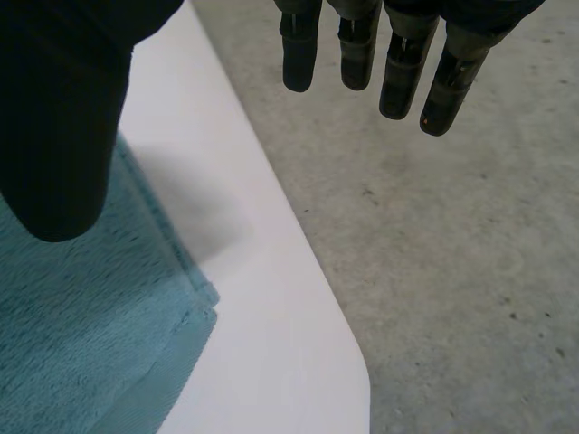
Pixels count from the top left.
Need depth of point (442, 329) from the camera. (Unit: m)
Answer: About 0.494 meters.
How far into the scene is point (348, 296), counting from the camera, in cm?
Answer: About 51.9 centimeters.
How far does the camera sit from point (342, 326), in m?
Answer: About 0.502 meters.
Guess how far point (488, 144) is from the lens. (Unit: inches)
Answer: About 17.6 inches.
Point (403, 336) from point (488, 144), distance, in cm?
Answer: About 28.5 centimeters.
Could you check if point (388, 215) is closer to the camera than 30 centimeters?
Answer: No.
